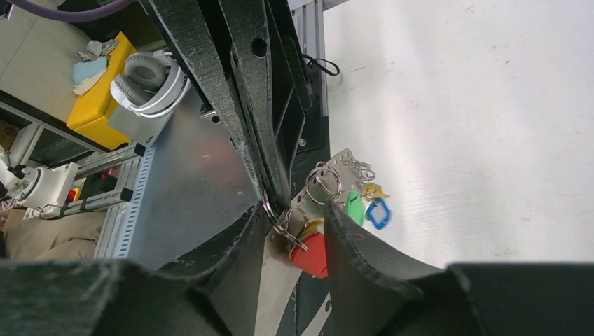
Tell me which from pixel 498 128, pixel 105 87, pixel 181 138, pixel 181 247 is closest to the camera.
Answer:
pixel 498 128

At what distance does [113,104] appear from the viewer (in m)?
2.136

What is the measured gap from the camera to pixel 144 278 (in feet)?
0.113

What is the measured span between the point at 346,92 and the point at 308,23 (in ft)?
0.805

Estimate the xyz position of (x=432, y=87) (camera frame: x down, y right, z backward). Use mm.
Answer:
(-127, 207, -461)

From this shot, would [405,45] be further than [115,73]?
No

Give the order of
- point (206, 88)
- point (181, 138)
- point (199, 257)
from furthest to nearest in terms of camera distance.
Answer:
1. point (181, 138)
2. point (206, 88)
3. point (199, 257)

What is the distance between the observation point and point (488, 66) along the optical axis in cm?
43.3

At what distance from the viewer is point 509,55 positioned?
42.6 cm

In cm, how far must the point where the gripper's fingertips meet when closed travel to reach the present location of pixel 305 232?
1.5

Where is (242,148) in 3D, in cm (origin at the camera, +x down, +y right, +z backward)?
(-1.1, -2.7, -15.1)

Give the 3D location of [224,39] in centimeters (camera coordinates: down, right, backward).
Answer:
(-6.4, -3.6, -14.7)

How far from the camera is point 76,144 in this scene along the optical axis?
7.973 feet

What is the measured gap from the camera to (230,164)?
0.598 m

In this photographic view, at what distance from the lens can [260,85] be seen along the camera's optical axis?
0.488 ft

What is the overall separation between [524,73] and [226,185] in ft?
1.643

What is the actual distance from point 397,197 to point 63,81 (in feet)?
9.005

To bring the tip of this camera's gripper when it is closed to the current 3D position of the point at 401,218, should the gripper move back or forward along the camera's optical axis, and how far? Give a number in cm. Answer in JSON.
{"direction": "forward", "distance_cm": 24.9}

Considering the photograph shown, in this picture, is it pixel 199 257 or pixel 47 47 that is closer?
pixel 199 257

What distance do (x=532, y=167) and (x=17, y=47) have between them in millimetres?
2879

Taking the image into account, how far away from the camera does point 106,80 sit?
2.194 m

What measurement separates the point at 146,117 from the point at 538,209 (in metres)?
0.788

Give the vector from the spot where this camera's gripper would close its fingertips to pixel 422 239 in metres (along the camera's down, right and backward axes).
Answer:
(0.068, 0.157, -0.226)

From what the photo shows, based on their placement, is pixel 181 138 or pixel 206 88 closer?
pixel 206 88

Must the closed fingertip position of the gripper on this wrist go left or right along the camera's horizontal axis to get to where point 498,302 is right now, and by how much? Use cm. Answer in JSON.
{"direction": "right", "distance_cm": 2.2}

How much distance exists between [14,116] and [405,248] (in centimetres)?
281.4

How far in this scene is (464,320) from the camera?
0.098ft
